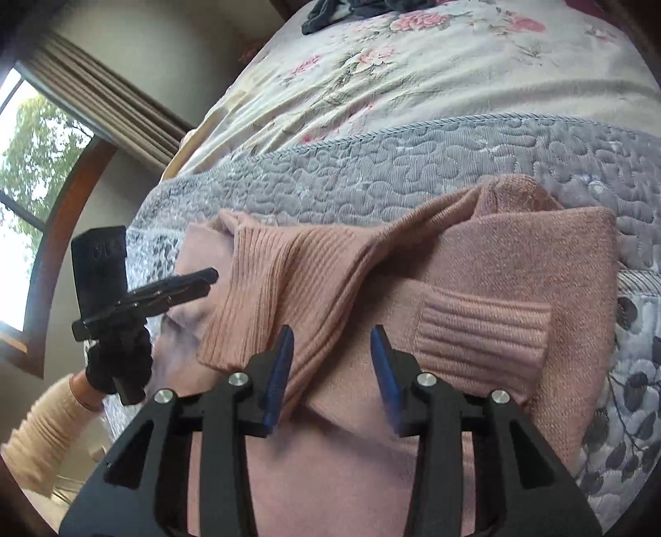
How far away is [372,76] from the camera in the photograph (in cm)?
32.1

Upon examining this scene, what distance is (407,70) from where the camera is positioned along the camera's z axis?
0.927 ft

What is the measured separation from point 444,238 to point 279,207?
8.83 inches

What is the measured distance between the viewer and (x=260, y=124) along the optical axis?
43.8 centimetres

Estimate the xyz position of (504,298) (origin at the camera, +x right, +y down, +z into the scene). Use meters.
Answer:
(0.088, 0.014, 0.108)

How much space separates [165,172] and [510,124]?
85.0 centimetres

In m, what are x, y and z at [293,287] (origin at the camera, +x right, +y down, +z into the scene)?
(-0.030, 0.012, 0.192)

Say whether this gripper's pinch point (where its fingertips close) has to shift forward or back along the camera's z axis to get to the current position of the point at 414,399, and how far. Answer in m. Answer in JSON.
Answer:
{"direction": "back", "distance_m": 0.057}

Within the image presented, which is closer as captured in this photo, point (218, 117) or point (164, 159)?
point (218, 117)

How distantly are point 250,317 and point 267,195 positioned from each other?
7.96 inches

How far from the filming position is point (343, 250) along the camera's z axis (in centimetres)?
17.7

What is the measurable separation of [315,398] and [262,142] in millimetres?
412

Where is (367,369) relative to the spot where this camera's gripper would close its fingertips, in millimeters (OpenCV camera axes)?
(21, 24, 20)

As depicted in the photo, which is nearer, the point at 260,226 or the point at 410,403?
the point at 410,403

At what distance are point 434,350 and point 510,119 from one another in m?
0.222

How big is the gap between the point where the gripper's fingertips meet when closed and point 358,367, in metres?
0.037

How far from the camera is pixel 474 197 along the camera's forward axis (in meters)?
0.143

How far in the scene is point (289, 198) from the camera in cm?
31.1

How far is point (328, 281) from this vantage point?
0.175 m

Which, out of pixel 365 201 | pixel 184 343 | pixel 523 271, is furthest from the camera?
pixel 184 343

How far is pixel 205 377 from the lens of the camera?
9.48 inches

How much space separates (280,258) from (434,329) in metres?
0.126

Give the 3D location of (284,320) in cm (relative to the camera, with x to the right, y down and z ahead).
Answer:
(-3.6, 3.7, 18.6)

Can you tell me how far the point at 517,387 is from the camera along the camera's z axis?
8.6cm

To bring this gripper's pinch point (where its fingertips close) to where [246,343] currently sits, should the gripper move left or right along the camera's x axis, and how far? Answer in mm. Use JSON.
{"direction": "left", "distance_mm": 67}

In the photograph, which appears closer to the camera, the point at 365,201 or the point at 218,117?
the point at 365,201

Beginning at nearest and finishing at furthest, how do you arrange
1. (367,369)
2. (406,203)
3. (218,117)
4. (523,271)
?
(523,271), (367,369), (406,203), (218,117)
